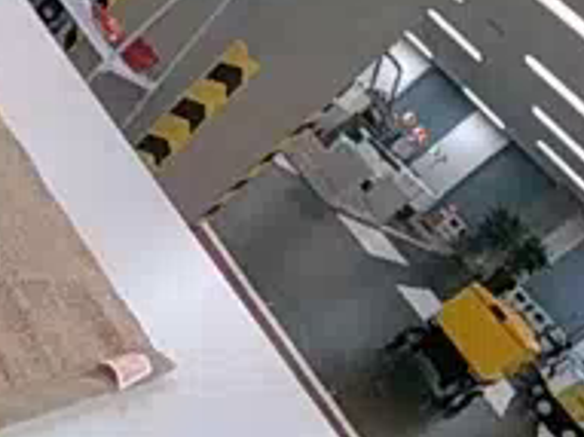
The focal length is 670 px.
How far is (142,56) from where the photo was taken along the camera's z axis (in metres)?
2.276

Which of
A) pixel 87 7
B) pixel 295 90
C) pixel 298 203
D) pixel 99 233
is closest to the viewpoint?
pixel 99 233

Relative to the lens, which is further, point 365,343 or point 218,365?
point 365,343

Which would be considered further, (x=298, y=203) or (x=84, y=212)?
(x=298, y=203)

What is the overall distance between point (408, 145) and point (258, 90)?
6081mm

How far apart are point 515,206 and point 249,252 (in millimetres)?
6401

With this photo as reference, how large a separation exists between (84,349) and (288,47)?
2229mm

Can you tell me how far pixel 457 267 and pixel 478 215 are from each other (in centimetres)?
74.5

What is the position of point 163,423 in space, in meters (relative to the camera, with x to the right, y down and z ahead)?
(-0.070, 0.111, 0.352)

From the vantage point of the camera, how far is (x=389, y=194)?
321.64 inches

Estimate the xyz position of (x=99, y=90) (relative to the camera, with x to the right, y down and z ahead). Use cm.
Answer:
(-76.2, -51.0, 254.1)

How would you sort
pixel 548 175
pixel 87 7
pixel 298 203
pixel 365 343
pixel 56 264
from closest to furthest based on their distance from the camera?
pixel 56 264, pixel 87 7, pixel 365 343, pixel 298 203, pixel 548 175

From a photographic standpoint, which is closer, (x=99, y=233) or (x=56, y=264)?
(x=56, y=264)

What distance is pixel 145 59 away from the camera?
2283 mm

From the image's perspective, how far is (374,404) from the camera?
11.831ft

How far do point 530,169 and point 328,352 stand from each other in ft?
21.199

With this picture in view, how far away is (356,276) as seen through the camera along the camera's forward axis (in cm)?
557.0

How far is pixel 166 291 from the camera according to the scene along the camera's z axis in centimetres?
46.3

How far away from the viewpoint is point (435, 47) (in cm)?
862.5

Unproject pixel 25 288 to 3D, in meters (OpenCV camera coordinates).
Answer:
(-0.138, 0.037, 0.327)

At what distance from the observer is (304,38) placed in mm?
2462

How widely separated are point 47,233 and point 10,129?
0.345ft

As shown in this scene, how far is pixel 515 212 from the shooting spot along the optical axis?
9.337 m
